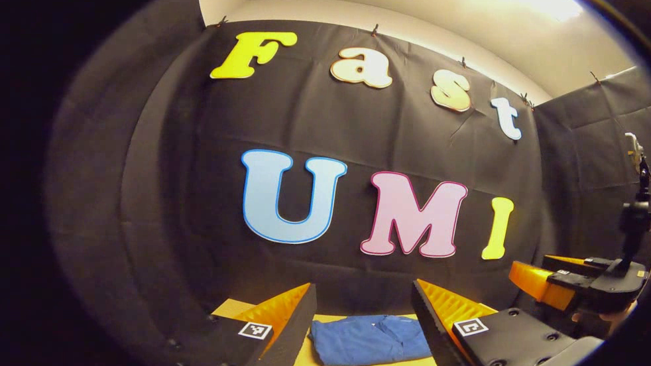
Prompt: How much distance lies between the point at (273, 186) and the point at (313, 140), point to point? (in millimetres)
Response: 180 mm.

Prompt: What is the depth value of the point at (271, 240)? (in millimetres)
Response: 570 mm.

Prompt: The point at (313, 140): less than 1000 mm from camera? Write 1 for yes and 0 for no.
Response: 1

